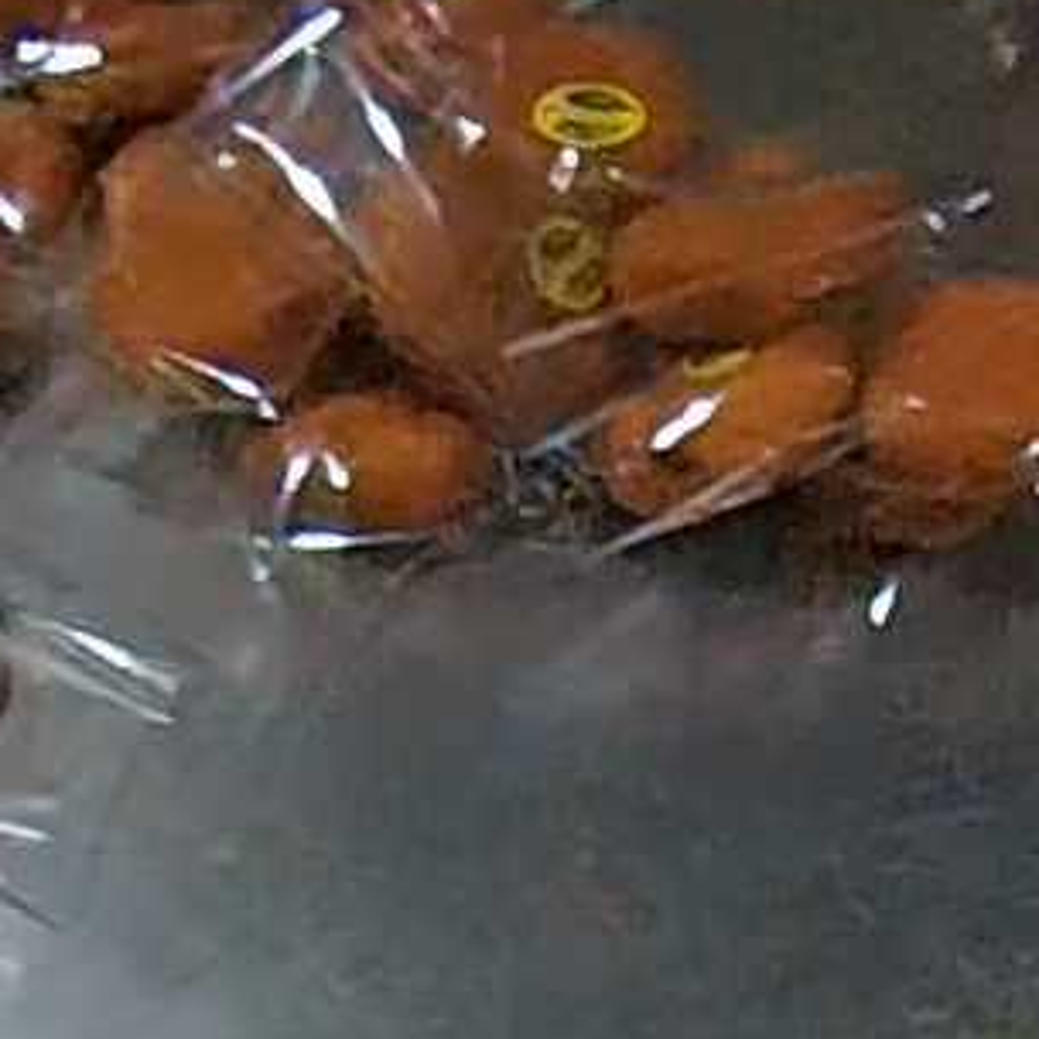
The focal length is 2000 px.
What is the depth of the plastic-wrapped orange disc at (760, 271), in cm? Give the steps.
Edges: (609, 273), (903, 248)
True size ≈ 10.2 cm
Size in the image = sqrt((903 - 609)^2 + (273 - 248)^2) = 295 px
Depth = focal length * true size / size in the image = 2000 * 10.2 / 295 = 69.2 cm
